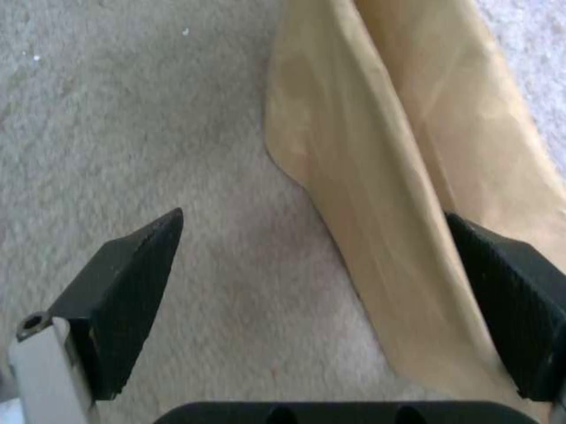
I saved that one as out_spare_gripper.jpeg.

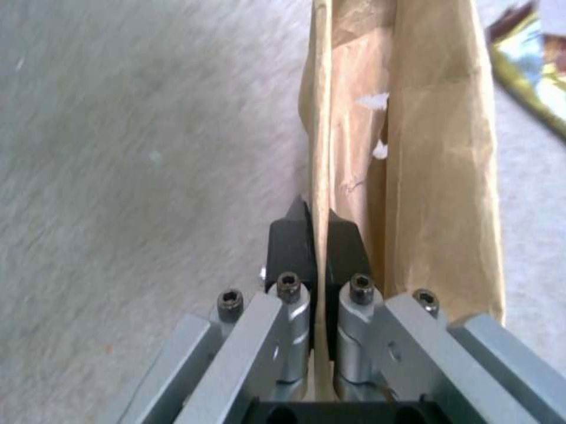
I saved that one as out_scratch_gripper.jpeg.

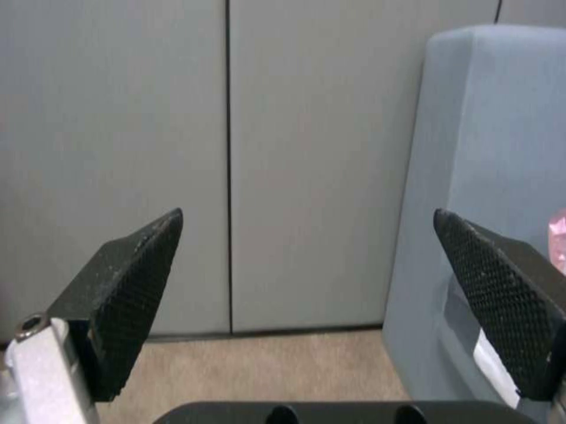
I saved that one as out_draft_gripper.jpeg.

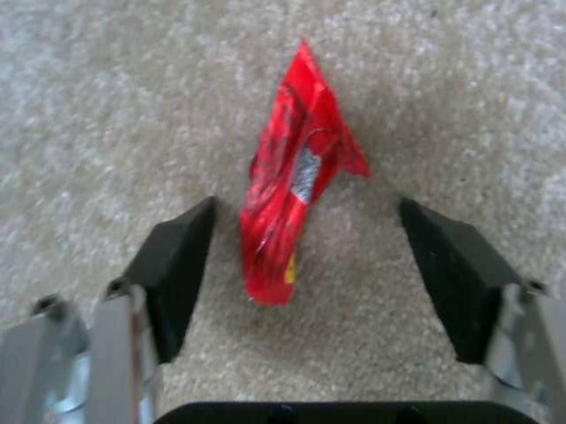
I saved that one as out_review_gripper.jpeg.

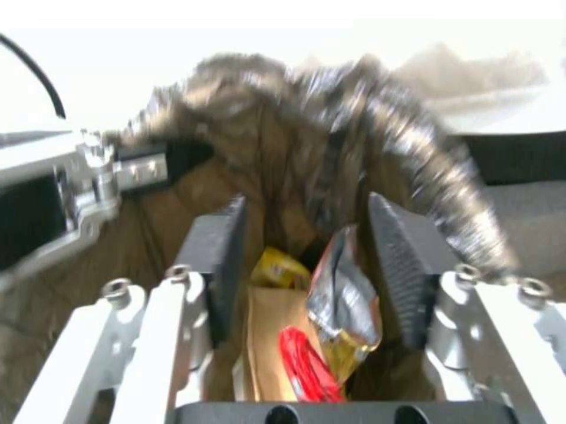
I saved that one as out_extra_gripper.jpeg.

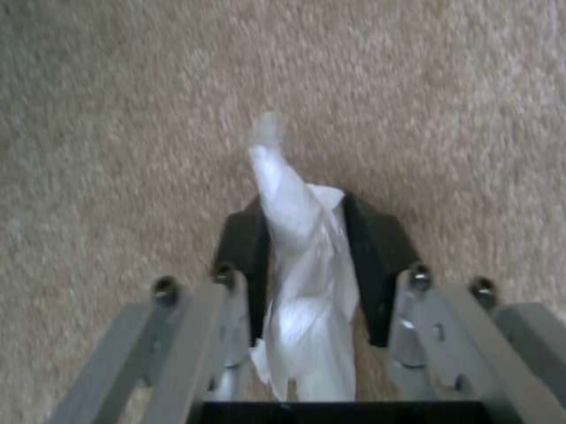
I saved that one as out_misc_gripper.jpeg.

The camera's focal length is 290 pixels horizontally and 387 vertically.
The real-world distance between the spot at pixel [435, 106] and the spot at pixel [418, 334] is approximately 11 centimetres.
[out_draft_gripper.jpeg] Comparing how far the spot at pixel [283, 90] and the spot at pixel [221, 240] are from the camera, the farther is the spot at pixel [221, 240].
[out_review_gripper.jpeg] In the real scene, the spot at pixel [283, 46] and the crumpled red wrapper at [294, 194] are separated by 6 centimetres, point to point.
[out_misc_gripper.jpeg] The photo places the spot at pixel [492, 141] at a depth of 16 centimetres.
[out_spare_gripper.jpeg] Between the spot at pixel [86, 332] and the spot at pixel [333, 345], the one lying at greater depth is the spot at pixel [333, 345].
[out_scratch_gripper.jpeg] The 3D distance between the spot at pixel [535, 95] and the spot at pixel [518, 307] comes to 20 centimetres.
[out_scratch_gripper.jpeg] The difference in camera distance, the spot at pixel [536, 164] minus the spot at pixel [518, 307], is 5 centimetres.
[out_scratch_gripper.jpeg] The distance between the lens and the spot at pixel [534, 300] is 27 centimetres.
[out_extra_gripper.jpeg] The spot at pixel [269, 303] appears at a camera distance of 27 centimetres.
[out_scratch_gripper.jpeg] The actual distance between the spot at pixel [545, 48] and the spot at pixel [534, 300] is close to 23 centimetres.
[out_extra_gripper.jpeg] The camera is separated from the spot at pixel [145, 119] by 15 centimetres.
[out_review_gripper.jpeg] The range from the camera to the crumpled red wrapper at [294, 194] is 13 centimetres.
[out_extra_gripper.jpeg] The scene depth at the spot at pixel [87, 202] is 13 centimetres.
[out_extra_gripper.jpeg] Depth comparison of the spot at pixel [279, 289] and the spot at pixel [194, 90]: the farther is the spot at pixel [279, 289].
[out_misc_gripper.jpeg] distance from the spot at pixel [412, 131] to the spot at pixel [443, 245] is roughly 5 centimetres
